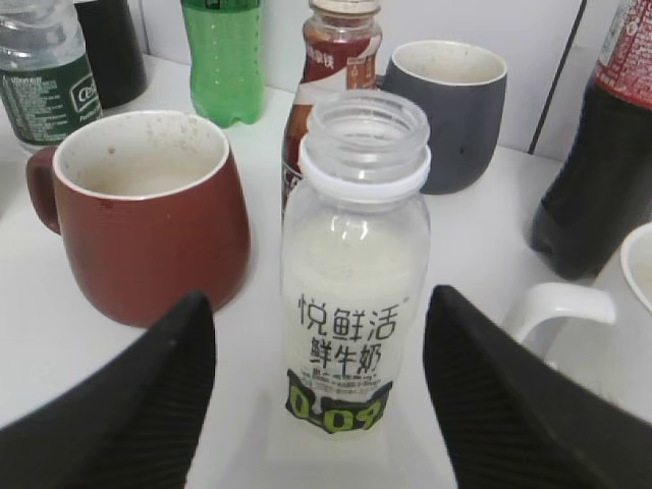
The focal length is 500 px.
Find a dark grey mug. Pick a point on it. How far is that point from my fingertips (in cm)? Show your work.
Where the fingertips would meet: at (323, 330), depth ≈ 12.1 cm
Dark grey mug: at (448, 113), depth ≈ 31.1 cm
Ahead = object depth - fingertip depth = 31.1 - 12.1 = 19.0 cm
Right of the fingertips ≈ 7.6 cm
Down from the fingertips ≈ -9.5 cm
Distance = √(ahead² + right² + down²) = √(19.0² + 7.6² + (-9.5)²) = 22.6 cm
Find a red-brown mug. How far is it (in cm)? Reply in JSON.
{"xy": [144, 218], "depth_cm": 20.7}
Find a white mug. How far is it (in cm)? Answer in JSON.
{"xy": [555, 307], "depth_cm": 18.6}
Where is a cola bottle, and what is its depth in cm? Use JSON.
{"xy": [601, 153], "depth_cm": 25.3}
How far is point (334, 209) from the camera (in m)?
0.149
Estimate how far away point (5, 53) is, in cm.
29.9
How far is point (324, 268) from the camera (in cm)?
15.6
